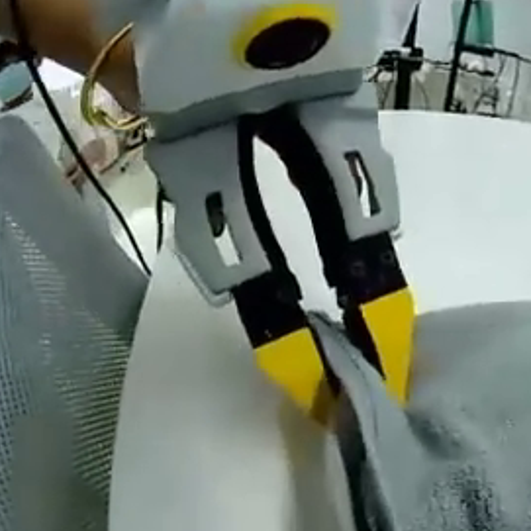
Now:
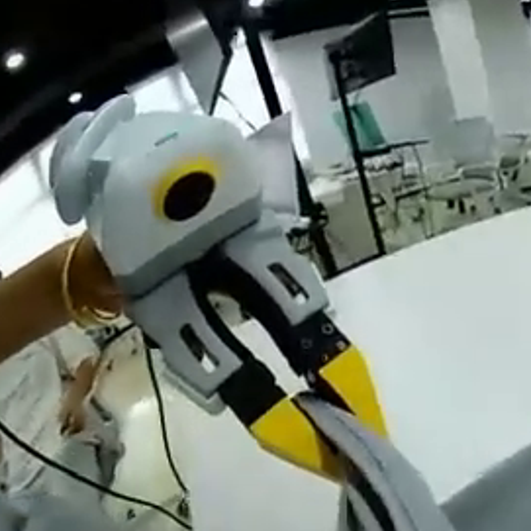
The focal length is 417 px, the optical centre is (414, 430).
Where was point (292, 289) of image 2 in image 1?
moved
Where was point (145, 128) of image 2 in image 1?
out of view
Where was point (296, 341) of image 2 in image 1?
moved
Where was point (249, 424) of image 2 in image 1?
moved
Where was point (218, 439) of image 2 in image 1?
hidden
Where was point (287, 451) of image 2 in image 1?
moved
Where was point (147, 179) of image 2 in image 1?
moved
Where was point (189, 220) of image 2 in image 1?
moved
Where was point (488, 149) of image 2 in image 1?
out of view
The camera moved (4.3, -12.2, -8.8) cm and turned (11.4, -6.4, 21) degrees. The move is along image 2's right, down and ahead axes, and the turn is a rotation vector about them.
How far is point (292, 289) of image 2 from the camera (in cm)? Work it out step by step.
In image 1: it moved, so can't triangulate
Depth by eye ≈ 18.2 cm
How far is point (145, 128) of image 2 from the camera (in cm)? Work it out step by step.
In image 1: out of view, so can't triangulate
Depth by eye ≈ 11.0 cm
